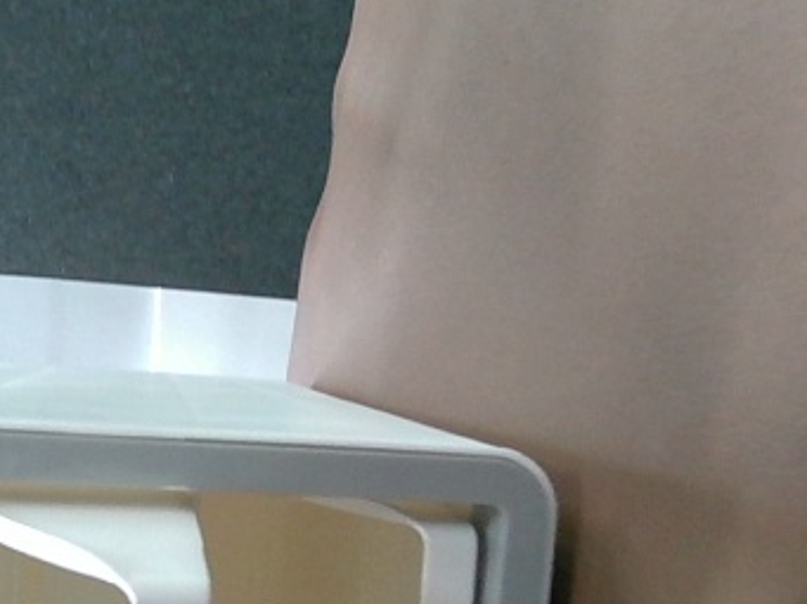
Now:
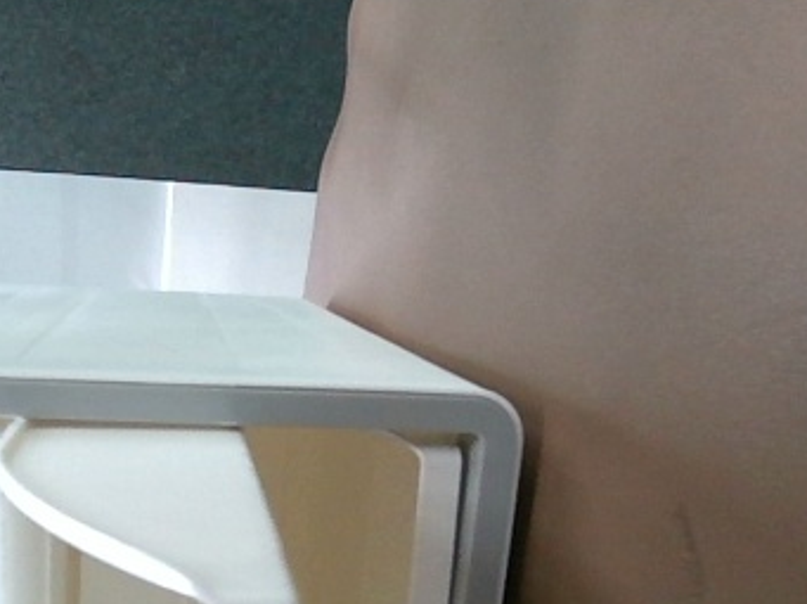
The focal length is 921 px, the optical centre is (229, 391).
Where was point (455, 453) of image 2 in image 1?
[469, 531]
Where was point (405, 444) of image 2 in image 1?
[403, 520]
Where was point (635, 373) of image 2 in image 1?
[719, 410]
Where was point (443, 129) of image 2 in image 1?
[440, 171]
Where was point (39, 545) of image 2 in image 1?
out of view
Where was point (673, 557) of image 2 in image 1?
out of view
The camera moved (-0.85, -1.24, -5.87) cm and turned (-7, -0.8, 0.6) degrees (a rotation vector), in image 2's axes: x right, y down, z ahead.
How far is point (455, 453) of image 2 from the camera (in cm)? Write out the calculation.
Same point in image 1: (469, 531)
Lens distortion: small
Corrected for the turn = (469, 531) rotated by (7, 0.8, -0.6) degrees = (481, 415)
Disparity in y = 415 - 453 = -38 px
Pixels from centre = 415 - 391 = 24 px
Depth = (focal length × move down - pixels from centre × move ahead) / disparity = (921 × (-1.24) - 24 × (-5.87)) / (-38) = (-1142.04 - (-140.88)) / (-38) = -1001.16 / (-38) = 26.3 cm
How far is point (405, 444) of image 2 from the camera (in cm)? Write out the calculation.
Same point in image 1: (403, 520)
Lens distortion: small
Corrected for the turn = (403, 520) rotated by (7, 0.8, -0.6) degrees = (415, 405)
Disparity in y = 405 - 444 = -39 px
Pixels from centre = 405 - 391 = 14 px
Depth = (focal length × move down - pixels from centre × move ahead) / disparity = (921 × (-1.24) - 14 × (-5.87)) / (-39) = (-1142.04 - (-82.18)) / (-39) = -1059.86 / (-39) = 27.2 cm
